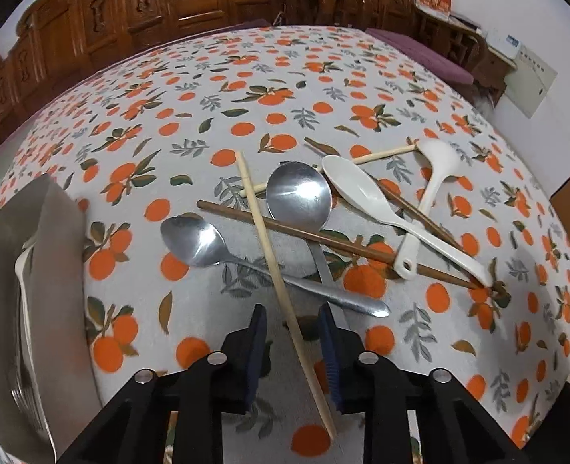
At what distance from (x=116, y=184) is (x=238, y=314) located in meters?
0.161

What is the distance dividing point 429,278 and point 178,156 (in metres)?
0.220

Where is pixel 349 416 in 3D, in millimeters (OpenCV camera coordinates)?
(35, 99, 103)

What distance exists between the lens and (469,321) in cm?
12.7

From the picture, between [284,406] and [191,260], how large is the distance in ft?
0.331

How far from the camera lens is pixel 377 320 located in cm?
13.0

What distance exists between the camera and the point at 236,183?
0.177 meters

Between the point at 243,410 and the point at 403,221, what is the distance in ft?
0.505

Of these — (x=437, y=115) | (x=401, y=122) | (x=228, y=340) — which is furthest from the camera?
(x=437, y=115)

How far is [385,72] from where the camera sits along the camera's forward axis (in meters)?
0.311

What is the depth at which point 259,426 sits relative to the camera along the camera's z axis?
0.328 feet

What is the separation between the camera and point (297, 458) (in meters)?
0.090

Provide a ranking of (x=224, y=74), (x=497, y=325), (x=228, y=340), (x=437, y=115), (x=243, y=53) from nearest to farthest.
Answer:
(x=228, y=340) → (x=497, y=325) → (x=437, y=115) → (x=224, y=74) → (x=243, y=53)

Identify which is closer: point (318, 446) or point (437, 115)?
point (318, 446)

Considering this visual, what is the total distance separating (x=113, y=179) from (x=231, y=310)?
167 millimetres

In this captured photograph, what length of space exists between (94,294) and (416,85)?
47.2 cm

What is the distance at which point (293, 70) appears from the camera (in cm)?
28.4

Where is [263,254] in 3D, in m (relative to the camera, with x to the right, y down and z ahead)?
(-0.013, 0.014, 0.150)

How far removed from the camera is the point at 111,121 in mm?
235

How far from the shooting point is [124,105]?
0.255 meters

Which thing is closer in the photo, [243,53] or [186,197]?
[186,197]

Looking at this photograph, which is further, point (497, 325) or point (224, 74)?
point (224, 74)

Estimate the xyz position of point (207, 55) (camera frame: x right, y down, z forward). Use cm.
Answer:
(-13.4, -30.6, 32.9)
